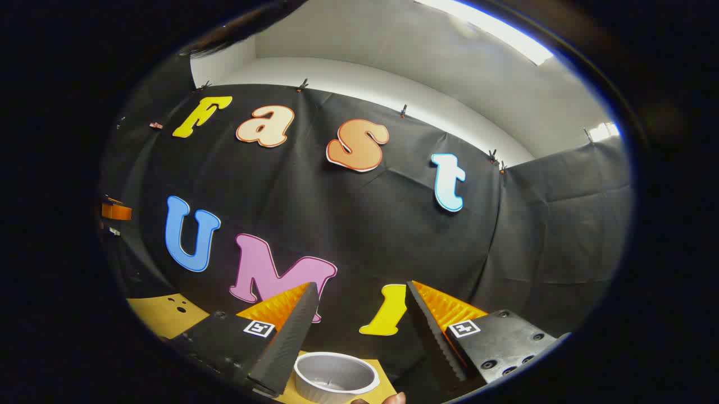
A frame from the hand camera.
Need the farther of the spot at pixel (x=484, y=303) and the spot at pixel (x=436, y=296) from the camera. the spot at pixel (x=484, y=303)
What is the depth value of the spot at pixel (x=231, y=157)? 48.2cm
Estimate depth: the spot at pixel (x=218, y=238). 44.4cm
Depth to the spot at pixel (x=225, y=170), please. 47.0cm
Please report the distance between the lens and the spot at pixel (x=324, y=140). 62.6cm
Is the camera more than 4cm away from the spot at pixel (x=290, y=300)? Yes or no? yes
Please estimate how far the spot at pixel (x=436, y=296) lies from the spot at pixel (x=231, y=157). 68.2cm
